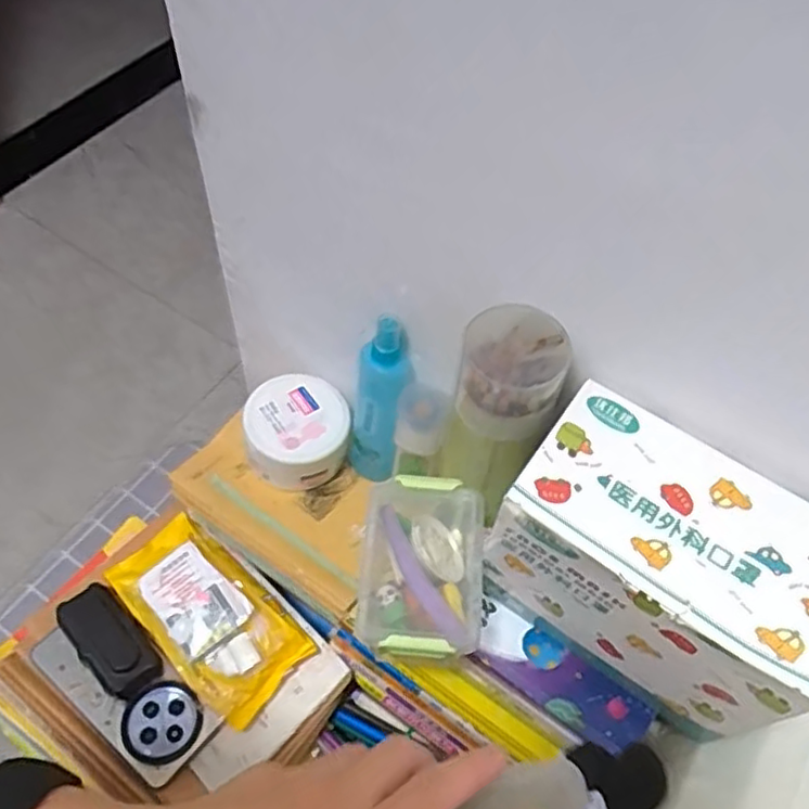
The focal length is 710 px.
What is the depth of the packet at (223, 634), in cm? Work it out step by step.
Edge pixels: (140, 546), (274, 694)
Physical span parallel to the image plane ~ 18.2 cm
Span in the image = sqrt((274 - 140)**2 + (694 - 546)**2) = 200 px
Distance from the camera = focal length * physical span / span in the image = 710 * 18.2 / 200 = 64.6 cm
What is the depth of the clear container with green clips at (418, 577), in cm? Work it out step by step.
Edge pixels: (418, 476), (419, 657)
Physical span parallel to the image plane ~ 12.4 cm
Span in the image = sqrt((419 - 418)**2 + (657 - 476)**2) = 181 px
Distance from the camera = focal length * physical span / span in the image = 710 * 12.4 / 181 = 48.6 cm
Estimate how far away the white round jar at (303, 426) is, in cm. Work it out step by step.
Edge pixels: (296, 373), (296, 491)
Physical span parallel to the image plane ~ 10.8 cm
Span in the image = 491 - 373 = 118 px
Distance from the camera = focal length * physical span / span in the image = 710 * 10.8 / 118 = 65.0 cm
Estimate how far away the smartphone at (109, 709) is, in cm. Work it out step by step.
Edge pixels: (49, 614), (199, 748)
Physical span parallel to the image plane ~ 17.4 cm
Span in the image = sqrt((199 - 49)**2 + (748 - 614)**2) = 201 px
Distance from the camera = focal length * physical span / span in the image = 710 * 17.4 / 201 = 61.5 cm
